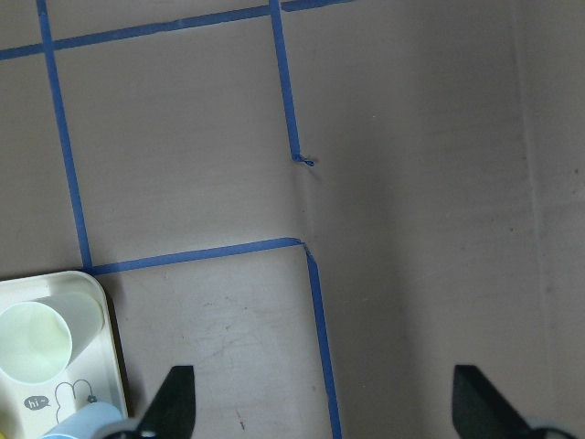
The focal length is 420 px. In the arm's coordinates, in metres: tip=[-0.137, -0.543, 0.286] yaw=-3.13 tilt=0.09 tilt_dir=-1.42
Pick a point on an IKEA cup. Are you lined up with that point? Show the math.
IKEA cup: at (46, 331)
Where the gripper would land: (312, 268)
Offset right in the image: about -0.295 m
Offset up in the image: about -0.066 m
Image right, in the arm's axes = (cos(yaw), sin(yaw)) = (cos(-3.13), sin(-3.13)) = (-1.000, -0.012)
Image up, in the arm's axes = (-sin(yaw), cos(yaw)) = (0.012, -1.000)
Move = offset right * image right + offset up * image up = -0.295 * (-1.000, -0.012) + (-0.066) * (0.012, -1.000) = (0.294, 0.070) m
New position = tip + move = (-0.137, -0.543) + (0.294, 0.070) = (0.157, -0.473) m
Length of the move = sqrt(0.294^2 + 0.070^2) = 0.302 m
Lined up (within 0.02 m)? 0.302 >= 0.02, so no
